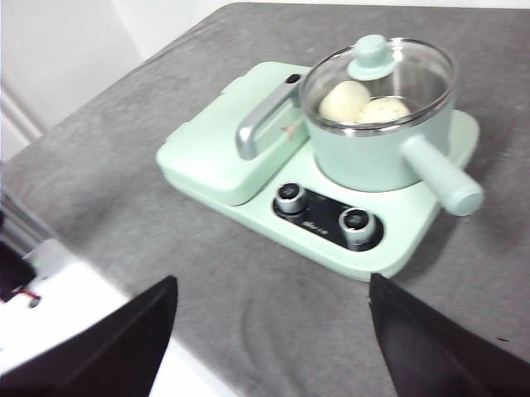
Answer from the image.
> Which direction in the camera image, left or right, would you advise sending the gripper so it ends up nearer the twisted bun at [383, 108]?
right
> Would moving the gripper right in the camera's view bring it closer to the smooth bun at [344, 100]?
yes
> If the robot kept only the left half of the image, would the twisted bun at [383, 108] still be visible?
no
